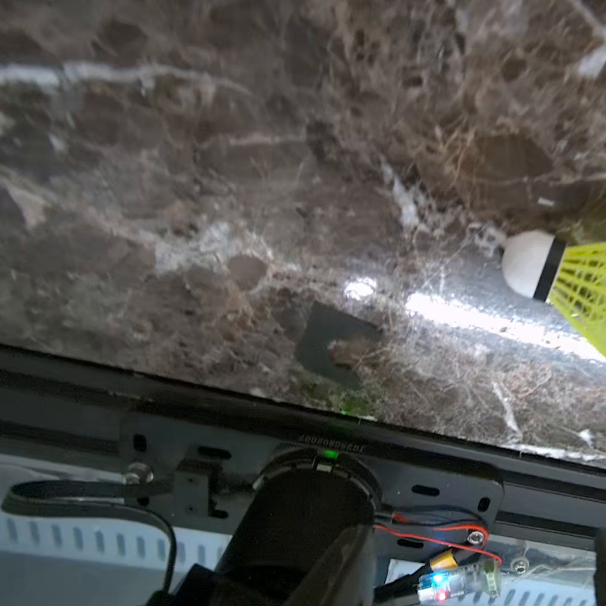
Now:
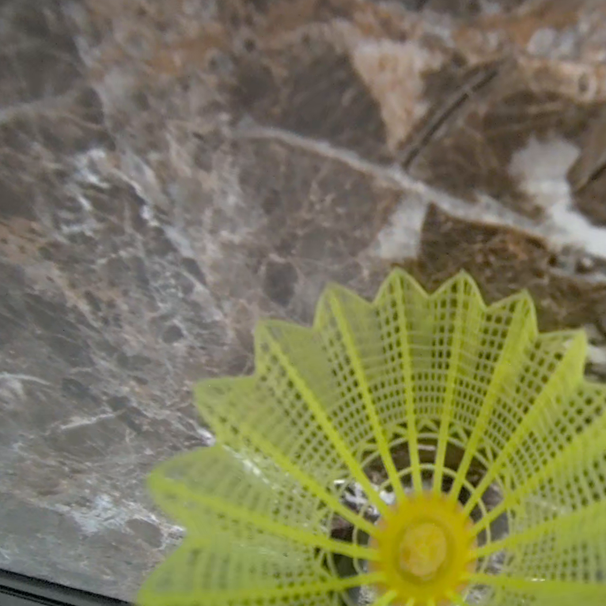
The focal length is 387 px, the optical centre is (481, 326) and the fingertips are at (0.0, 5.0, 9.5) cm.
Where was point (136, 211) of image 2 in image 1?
out of view
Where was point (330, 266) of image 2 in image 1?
[548, 68]
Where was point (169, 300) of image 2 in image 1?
[428, 56]
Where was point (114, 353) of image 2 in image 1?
[348, 84]
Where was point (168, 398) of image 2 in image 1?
[373, 135]
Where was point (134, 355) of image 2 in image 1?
[366, 90]
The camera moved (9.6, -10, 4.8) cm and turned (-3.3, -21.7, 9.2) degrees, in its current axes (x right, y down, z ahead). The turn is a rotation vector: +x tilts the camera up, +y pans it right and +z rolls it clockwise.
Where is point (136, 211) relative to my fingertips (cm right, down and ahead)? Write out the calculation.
Same point in image 1: out of view, so can't triangulate
Estimated depth ≈ 8.6 cm
Right of the camera ≈ -7.7 cm
Down from the camera ≈ -2.4 cm
From the fingertips = (right, down, depth) − fingertips = (-7.7, -2.4, 8.6) − (0.0, 5.0, 9.5) = (-7.7, -7.4, -0.9) cm
If I closed now, would that point be between the fingertips? no
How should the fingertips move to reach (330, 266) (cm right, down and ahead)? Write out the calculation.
Same point in image 1: (548, 68)
Lens distortion: small
Without the rotation = (548, 68) rotated by (3.3, 21.7, -9.2) degrees = (669, -25)
Parallax in x = 669 − 330 = 339 px
Pixels from centre = 669 − 481 = 188 px
Depth = (focal length × move right − pixels from centre × move ahead) ÷ parallax = (387 × 9.6 − 188 × 4.8) ÷ 339 = (3715.2 − 902.4) ÷ 339 = 2812.8 ÷ 339 = 8.3 cm
Right of the camera = (x − centre x) × depth ÷ focal length = (330 − 481) × 8.3 ÷ 387 = -3.2 cm
Down from the camera = (y − centre y) × depth ÷ focal length = (266 − 326) × 8.3 ÷ 387 = -1.3 cm
From the fingertips = (right, down, depth) − fingertips = (-3.2, -1.3, 8.3) − (0.0, 5.0, 9.5) = (-3.2, -6.3, -1.2) cm
If I closed now, would that point be between the fingertips? no
